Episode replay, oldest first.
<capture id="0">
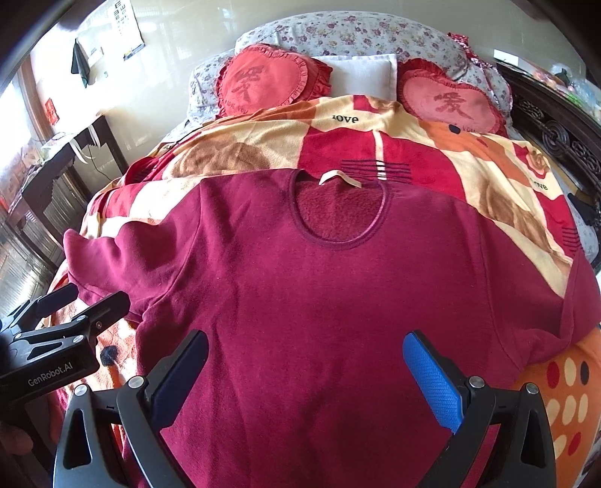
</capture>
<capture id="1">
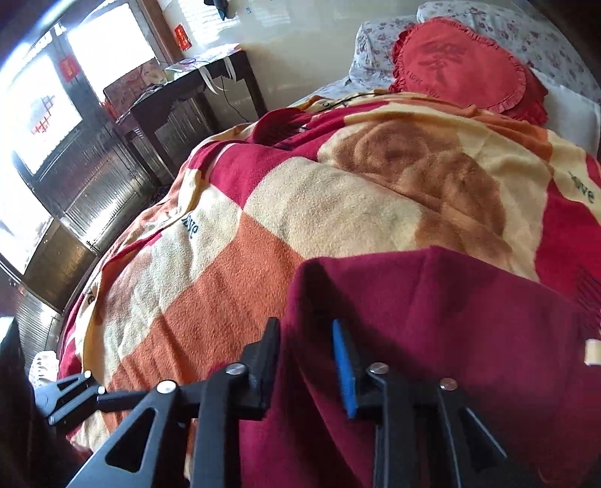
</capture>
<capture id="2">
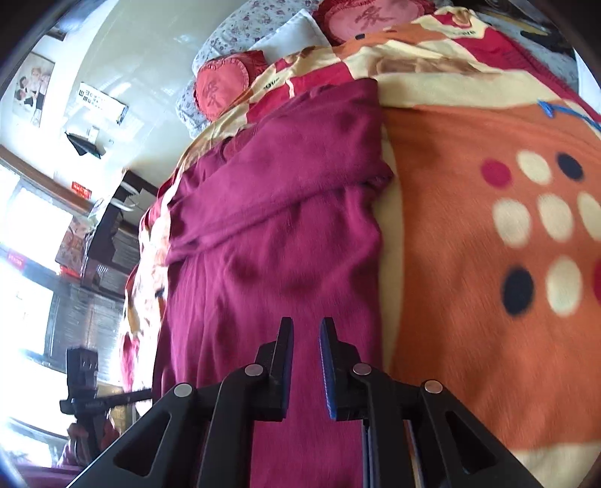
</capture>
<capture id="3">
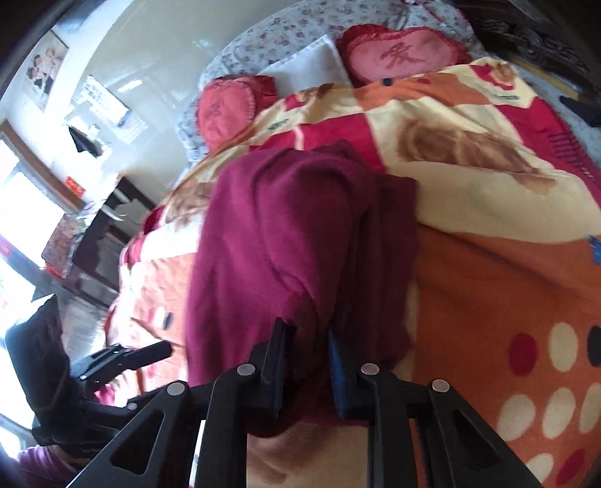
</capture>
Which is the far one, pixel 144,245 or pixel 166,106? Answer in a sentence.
Of pixel 144,245 and pixel 166,106, the one farther from the camera is pixel 166,106.
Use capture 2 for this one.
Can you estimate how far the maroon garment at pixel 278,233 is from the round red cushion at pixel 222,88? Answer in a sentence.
The actual distance between the round red cushion at pixel 222,88 and the maroon garment at pixel 278,233 is close to 0.762 m.
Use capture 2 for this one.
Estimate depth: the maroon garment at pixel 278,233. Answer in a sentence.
Relative to the camera, the maroon garment at pixel 278,233 sits at a depth of 0.222 m.
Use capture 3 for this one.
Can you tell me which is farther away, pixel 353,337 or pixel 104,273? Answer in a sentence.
Of pixel 353,337 and pixel 104,273, the more distant from the viewpoint is pixel 104,273.
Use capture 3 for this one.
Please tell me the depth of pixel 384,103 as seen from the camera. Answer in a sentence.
Pixel 384,103 lies at roughly 0.305 m from the camera.
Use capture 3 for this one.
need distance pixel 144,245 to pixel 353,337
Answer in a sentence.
As the crow flies, pixel 144,245 to pixel 353,337 is 0.518 m.
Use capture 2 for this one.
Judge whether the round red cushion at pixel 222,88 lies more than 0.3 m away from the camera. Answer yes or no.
yes
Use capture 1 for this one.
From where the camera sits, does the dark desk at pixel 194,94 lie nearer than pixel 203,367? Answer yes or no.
no
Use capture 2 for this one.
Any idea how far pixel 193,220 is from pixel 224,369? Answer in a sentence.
A straight line from pixel 193,220 to pixel 224,369 would be 0.247 m long.
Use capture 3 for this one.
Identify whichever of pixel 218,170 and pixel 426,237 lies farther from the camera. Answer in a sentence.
Measured from the camera, the farther of pixel 218,170 and pixel 426,237 is pixel 218,170.
